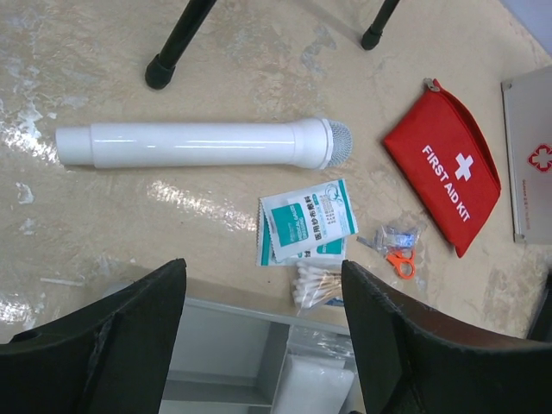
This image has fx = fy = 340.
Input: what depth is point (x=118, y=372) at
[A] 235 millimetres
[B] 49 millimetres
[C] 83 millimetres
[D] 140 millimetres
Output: [C]
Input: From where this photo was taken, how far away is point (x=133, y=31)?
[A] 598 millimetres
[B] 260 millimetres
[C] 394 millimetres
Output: [B]
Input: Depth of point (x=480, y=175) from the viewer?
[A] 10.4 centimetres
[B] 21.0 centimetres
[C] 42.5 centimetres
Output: [C]
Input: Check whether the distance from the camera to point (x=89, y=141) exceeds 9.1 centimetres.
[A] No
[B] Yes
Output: [B]
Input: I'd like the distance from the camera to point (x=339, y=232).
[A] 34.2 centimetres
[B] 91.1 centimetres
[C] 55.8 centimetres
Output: [A]
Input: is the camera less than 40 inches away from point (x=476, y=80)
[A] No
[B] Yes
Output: [B]
